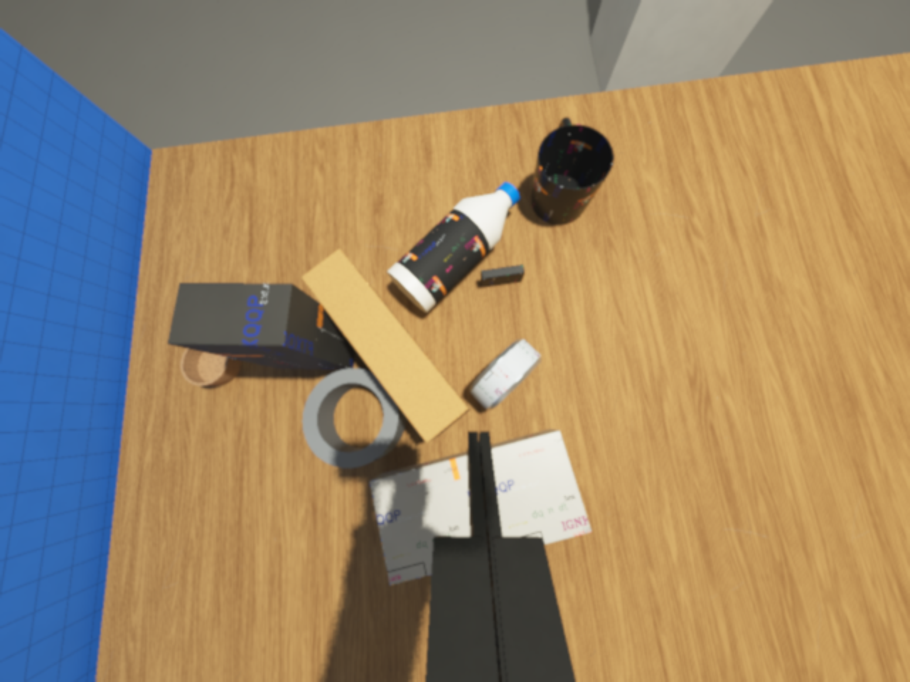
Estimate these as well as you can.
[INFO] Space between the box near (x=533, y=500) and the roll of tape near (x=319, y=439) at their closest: 1.8 cm
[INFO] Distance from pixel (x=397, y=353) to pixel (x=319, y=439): 14.7 cm
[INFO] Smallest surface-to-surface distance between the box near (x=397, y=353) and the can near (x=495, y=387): 1.2 cm
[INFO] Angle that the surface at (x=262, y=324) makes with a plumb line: 90 deg
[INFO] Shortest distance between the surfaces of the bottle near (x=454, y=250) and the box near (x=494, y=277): 1.1 cm
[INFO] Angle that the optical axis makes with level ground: 78 deg
